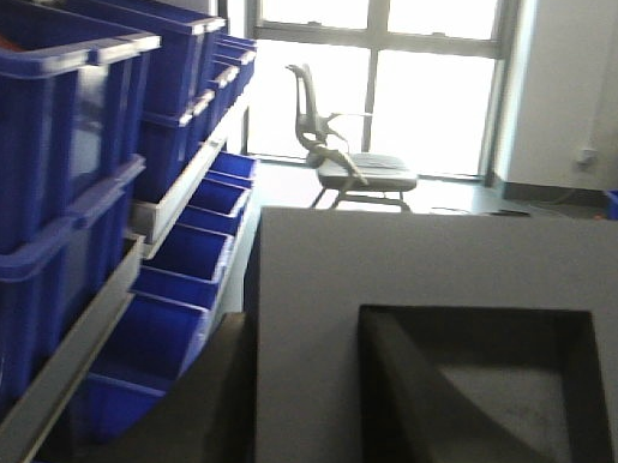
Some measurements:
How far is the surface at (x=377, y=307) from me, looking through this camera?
About 11.4 cm.
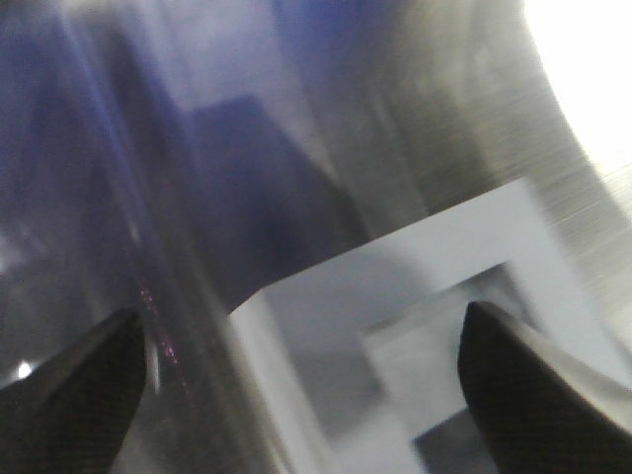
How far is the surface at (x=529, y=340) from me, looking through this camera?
About 9.8 cm.
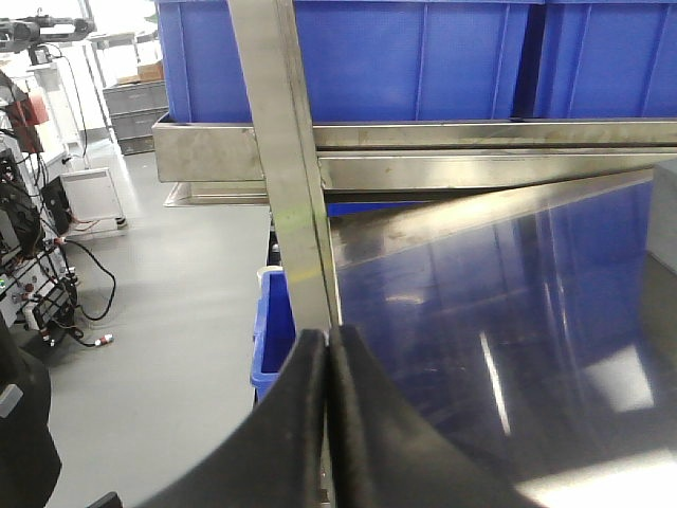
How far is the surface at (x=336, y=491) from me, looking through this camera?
About 10.8 cm.
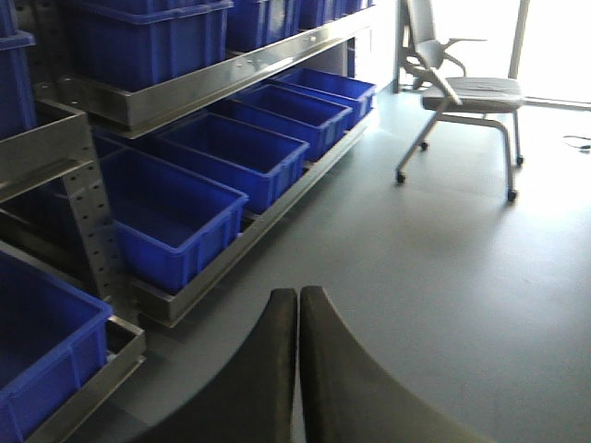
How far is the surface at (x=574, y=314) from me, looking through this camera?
About 145.2 cm.
